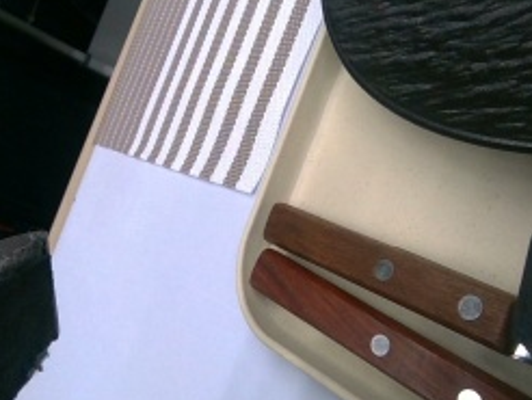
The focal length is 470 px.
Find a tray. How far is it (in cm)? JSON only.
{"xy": [453, 200], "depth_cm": 13.9}
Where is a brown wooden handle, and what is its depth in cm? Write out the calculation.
Position in the image: (411, 360)
Opposite edges: (377, 366), (402, 325)
Size in the image = √((402 - 377)² + (366 - 325)²) = 48 px
Real size ≈ 1.3 cm
Depth = focal length × real size / size in the image = 470 × 1.3 / 48 = 12.7 cm
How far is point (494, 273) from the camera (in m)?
0.125
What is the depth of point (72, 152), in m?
1.333
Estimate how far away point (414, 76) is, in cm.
13.4
